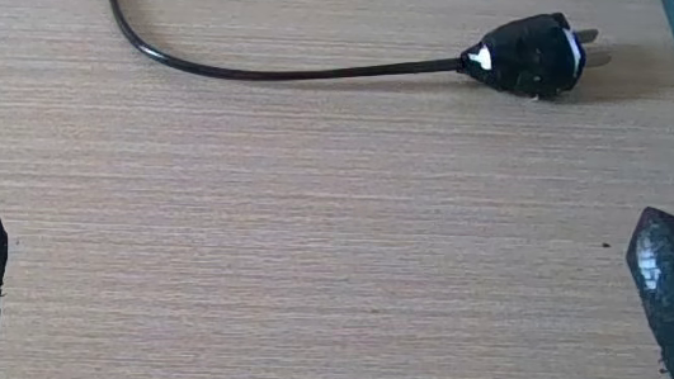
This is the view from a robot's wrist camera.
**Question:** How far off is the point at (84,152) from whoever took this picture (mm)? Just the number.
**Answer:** 323

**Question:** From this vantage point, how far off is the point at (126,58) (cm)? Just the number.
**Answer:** 35.4

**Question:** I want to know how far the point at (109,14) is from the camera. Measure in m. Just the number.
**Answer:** 0.368

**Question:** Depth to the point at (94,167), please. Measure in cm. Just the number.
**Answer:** 32.0

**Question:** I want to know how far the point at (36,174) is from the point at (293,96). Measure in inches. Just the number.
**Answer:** 4.4

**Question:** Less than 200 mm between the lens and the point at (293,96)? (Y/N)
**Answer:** N

